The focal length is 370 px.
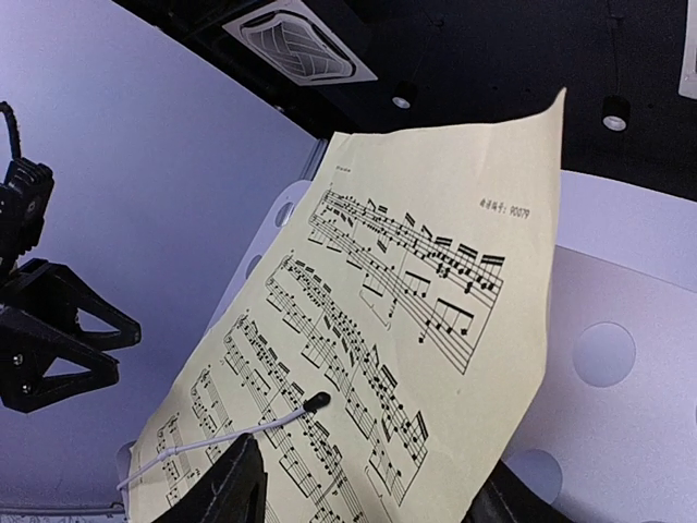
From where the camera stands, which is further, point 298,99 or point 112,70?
point 298,99

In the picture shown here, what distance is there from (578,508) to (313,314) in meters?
0.141

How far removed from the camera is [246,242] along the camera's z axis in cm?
76.0

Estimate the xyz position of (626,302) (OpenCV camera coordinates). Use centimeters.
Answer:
(8.4, 1.3, 9.1)

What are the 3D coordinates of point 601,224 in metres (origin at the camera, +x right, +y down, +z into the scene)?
(0.330, -0.045, 0.410)

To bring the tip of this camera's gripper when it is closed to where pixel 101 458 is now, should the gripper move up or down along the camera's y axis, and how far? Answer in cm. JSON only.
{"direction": "down", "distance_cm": 37.4}

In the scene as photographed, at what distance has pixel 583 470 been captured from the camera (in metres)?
0.078

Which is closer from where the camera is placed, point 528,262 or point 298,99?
point 528,262

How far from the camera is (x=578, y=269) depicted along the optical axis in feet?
0.350

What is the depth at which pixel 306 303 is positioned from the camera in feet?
0.615

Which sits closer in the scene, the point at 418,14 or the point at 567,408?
the point at 567,408

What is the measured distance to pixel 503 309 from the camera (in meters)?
0.085

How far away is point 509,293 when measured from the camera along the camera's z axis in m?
0.084

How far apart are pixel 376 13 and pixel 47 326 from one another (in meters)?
3.187

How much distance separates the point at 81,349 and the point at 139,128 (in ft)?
1.620

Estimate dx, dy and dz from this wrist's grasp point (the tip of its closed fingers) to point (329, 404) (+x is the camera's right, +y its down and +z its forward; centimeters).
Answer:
(-1.0, 0.9, 5.4)

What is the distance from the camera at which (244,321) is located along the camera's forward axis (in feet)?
0.735

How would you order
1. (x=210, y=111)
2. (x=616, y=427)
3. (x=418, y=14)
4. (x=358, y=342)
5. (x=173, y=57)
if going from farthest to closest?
(x=418, y=14) → (x=210, y=111) → (x=173, y=57) → (x=358, y=342) → (x=616, y=427)

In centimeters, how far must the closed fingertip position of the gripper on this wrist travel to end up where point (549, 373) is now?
6.2

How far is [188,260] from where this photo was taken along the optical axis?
668 mm

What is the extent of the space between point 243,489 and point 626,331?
0.114 metres

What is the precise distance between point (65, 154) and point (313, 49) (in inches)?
96.31

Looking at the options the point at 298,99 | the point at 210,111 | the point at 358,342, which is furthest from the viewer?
the point at 298,99

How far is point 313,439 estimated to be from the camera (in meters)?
0.144

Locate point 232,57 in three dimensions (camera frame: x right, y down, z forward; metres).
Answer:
(-1.128, -1.929, 3.072)

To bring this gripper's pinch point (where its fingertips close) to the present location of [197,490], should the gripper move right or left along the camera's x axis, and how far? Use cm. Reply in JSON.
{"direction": "left", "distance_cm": 3.3}

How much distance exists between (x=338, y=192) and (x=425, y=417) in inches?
5.20
